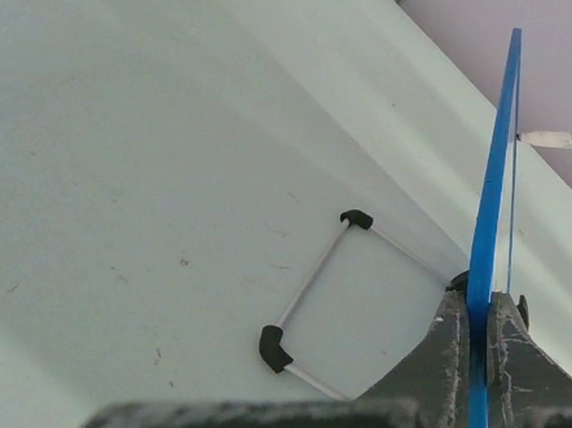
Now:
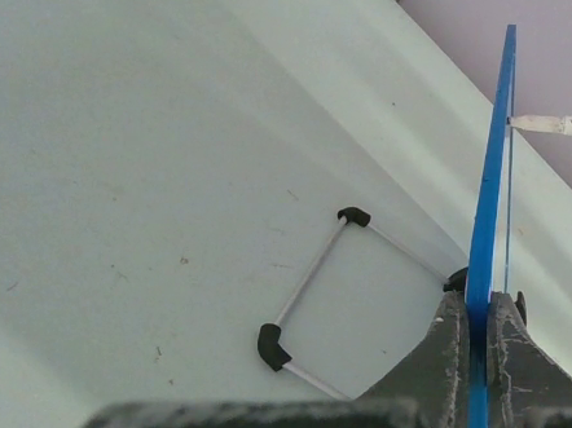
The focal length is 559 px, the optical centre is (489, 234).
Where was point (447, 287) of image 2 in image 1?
[448, 288]
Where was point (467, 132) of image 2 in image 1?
[470, 134]
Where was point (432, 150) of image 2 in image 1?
[433, 151]
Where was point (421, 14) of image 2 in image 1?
[421, 16]
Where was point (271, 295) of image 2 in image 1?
[272, 297]
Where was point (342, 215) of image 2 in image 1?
[344, 217]
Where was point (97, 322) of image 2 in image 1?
[97, 324]
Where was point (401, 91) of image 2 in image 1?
[402, 92]
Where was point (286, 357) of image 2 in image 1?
[287, 359]
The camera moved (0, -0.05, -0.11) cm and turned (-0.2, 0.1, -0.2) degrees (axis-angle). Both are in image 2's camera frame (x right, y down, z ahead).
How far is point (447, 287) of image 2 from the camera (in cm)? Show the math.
In image 1: (448, 288)
Lens distortion: small
Without the rotation = (448, 288) rotated by (0.2, -0.1, 0.2) degrees = (447, 286)
Shift in y = 286 - 287 = -1 px, too small to triangulate
Estimated depth ≈ 44.3 cm
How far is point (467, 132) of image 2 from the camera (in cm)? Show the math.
In image 1: (470, 134)
Lens distortion: small
Without the rotation = (470, 134) rotated by (0.2, -0.1, 0.2) degrees = (469, 132)
Shift in x = 469 - 467 = 2 px, too small to triangulate
Estimated depth ≈ 68.4 cm
